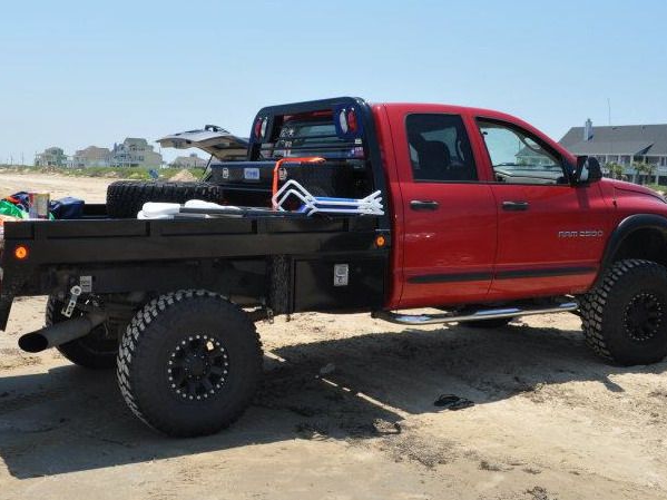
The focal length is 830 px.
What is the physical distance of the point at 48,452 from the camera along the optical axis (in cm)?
465

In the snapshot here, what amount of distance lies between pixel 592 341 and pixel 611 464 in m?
2.41

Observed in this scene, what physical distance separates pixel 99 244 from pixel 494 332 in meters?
4.90

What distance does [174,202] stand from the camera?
19.4ft

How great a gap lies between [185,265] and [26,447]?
1388 mm

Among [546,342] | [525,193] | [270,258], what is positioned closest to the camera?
[270,258]

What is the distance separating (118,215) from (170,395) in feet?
5.86

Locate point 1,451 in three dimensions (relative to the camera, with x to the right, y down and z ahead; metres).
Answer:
(-1.86, 1.13, 4.66)

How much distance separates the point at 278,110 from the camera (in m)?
7.11

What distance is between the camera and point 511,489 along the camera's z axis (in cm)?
434

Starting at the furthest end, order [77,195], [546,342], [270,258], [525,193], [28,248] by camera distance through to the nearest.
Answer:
[77,195]
[546,342]
[525,193]
[270,258]
[28,248]

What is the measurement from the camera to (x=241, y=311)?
5.08 meters

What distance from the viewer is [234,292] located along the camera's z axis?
211 inches

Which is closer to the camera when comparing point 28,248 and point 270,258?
point 28,248

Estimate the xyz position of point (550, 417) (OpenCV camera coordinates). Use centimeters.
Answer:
(148, 114, 564)

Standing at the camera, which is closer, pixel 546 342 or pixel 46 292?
pixel 46 292

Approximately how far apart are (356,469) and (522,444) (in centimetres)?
117

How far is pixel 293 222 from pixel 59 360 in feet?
8.98

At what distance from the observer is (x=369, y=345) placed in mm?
7642

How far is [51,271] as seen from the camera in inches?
186

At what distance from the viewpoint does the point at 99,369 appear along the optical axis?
21.2ft

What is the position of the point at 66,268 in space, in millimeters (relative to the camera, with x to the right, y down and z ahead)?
(-1531, 108, 4751)

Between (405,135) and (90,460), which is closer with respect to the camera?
(90,460)
